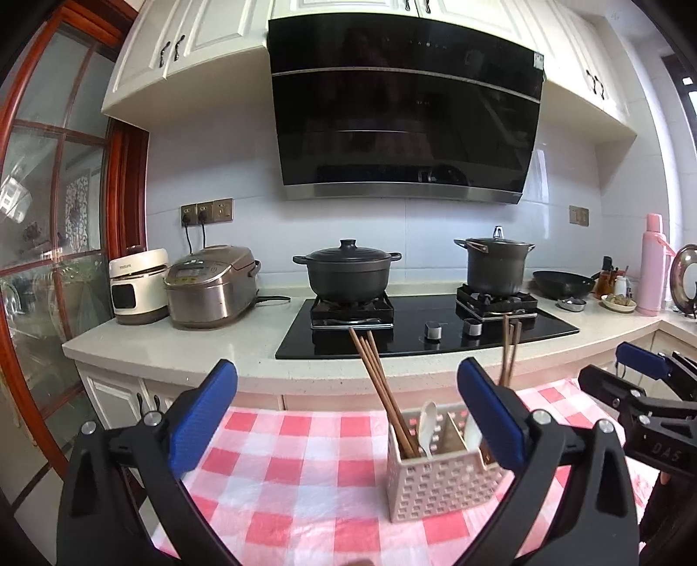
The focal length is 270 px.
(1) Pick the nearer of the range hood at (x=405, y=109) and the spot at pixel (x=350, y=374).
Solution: the spot at pixel (x=350, y=374)
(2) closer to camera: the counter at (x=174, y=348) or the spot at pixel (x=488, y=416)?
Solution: the spot at pixel (x=488, y=416)
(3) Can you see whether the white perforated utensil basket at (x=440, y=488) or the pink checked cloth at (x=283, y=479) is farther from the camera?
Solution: the pink checked cloth
